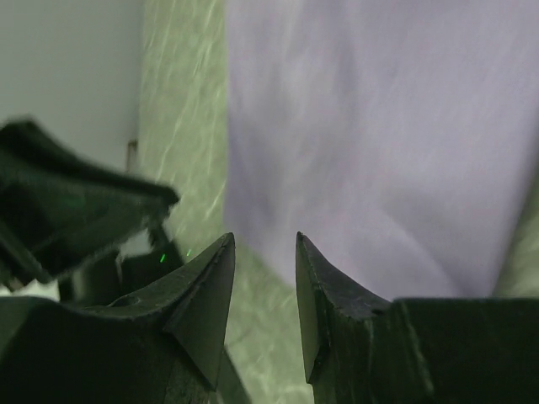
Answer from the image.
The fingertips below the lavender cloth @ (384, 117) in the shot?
Yes.
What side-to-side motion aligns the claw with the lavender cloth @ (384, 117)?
The lateral offset of the lavender cloth @ (384, 117) from the gripper fingertips is 6.2 cm right.
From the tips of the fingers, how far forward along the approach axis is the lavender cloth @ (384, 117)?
The lavender cloth @ (384, 117) lies ahead of the gripper tips, along the gripper axis, by 6.5 cm.
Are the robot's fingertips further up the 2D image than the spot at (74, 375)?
Yes.
